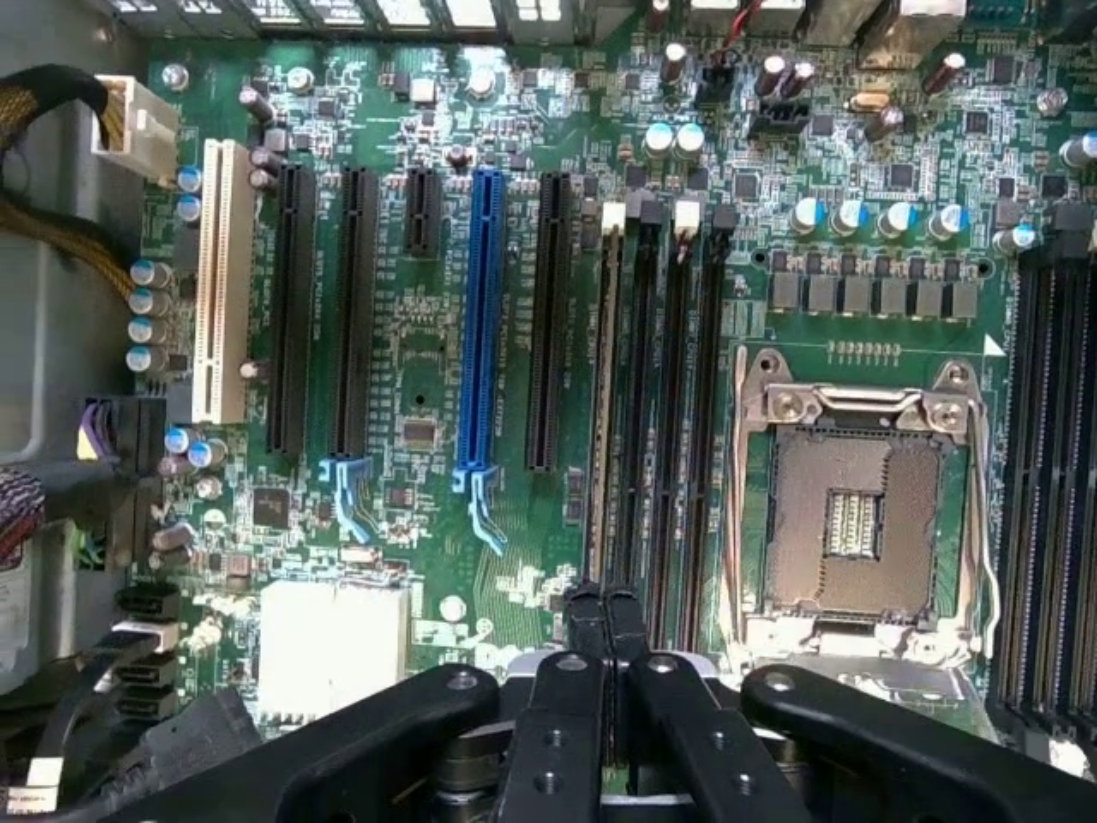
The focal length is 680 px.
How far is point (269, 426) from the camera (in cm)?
20.8
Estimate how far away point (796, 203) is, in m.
0.202
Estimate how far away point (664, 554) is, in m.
0.205
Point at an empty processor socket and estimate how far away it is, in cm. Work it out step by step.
Pixel: (854, 513)
Endpoints: (845, 620), (860, 434)
Size in pixels = √((860 − 845)² + (620 − 434)²) = 187 px
True size ≈ 5.6 cm
Depth = focal length × true size ÷ size in pixels = 680 × 5.6 ÷ 187 = 20.4 cm
